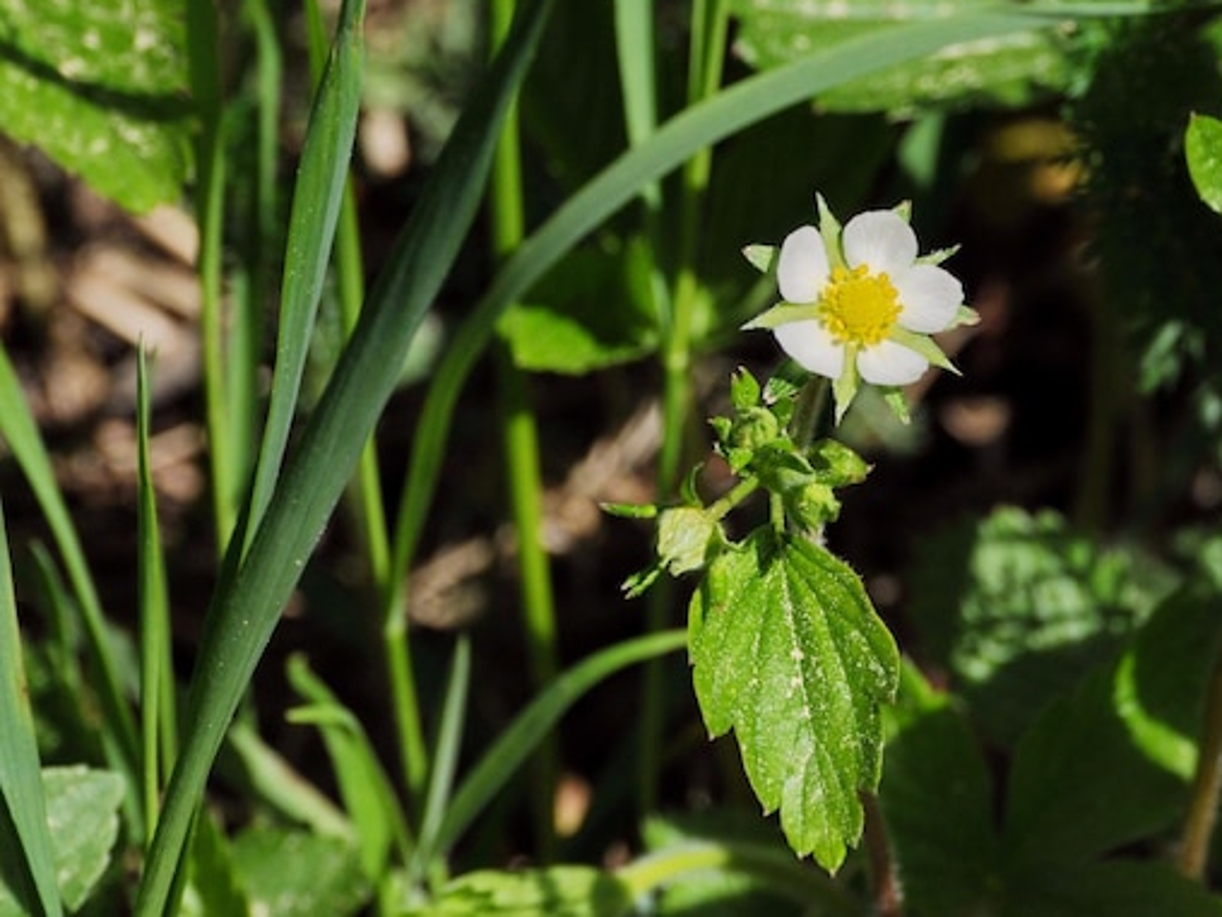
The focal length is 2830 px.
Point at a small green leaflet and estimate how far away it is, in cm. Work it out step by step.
Position in the image: (795, 682)
Edges: (758, 530), (838, 865)
Apparent size = √((838 - 758)² + (865 - 530)²) = 344 px
Physical size ≈ 2.6 cm
Depth = focal length × physical size / apparent size = 2830 × 2.6 / 344 = 21.4 cm
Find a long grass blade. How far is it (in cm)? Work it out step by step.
Position in the image: (540, 728)
Edges: (436, 841), (681, 631)
Apparent size = √((681 - 436)² + (841 - 631)²) = 323 px
Physical size ≈ 2.9 cm
Depth = focal length × physical size / apparent size = 2830 × 2.9 / 323 = 25.4 cm
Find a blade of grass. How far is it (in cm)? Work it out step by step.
Position in the image: (655, 167)
Edges: (395, 528), (1131, 1)
Apparent size = √((1131 - 395)² + (528 - 1)²) = 905 px
Physical size ≈ 7.7 cm
Depth = focal length × physical size / apparent size = 2830 × 7.7 / 905 = 24.1 cm
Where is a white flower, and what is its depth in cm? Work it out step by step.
Position in the image: (862, 302)
Edges: (775, 273), (965, 323)
Apparent size = √((965 - 775)² + (323 - 273)²) = 196 px
Physical size ≈ 1.5 cm
Depth = focal length × physical size / apparent size = 2830 × 1.5 / 196 = 21.7 cm
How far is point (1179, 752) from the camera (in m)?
0.264
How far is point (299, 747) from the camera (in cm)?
34.3
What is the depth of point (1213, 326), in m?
0.283
